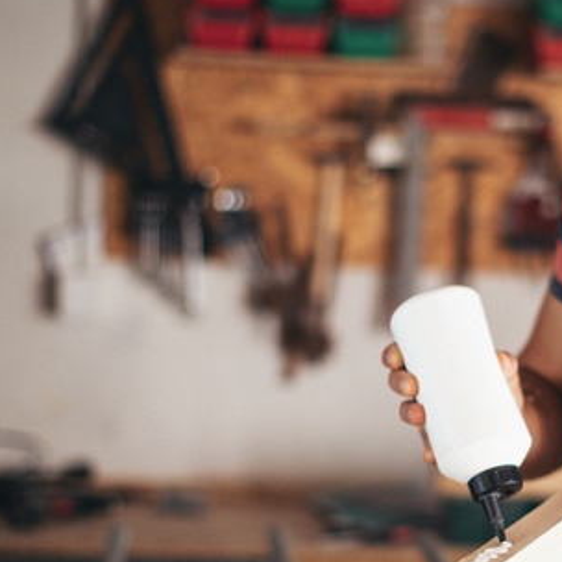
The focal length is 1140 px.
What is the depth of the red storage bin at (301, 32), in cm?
341.0
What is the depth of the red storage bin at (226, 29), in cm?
338.5
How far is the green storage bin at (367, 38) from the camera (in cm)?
343.6
